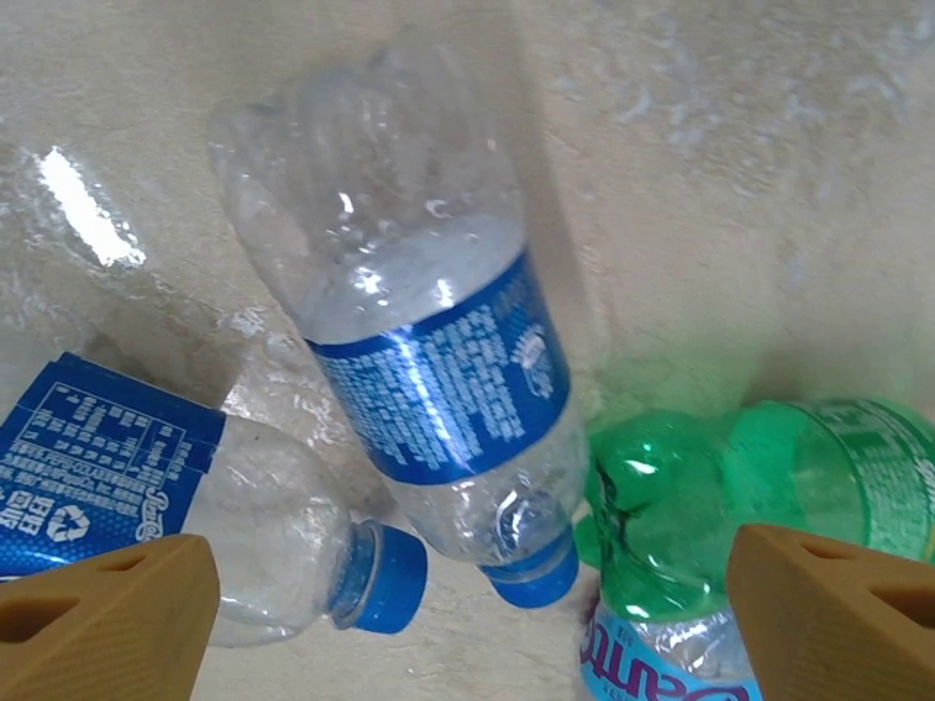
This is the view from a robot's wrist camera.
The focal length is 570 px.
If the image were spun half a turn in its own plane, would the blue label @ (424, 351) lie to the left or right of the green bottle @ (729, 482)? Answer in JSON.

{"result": "right"}

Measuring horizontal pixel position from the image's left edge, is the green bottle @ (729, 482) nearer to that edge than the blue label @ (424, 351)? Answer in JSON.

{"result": "no"}

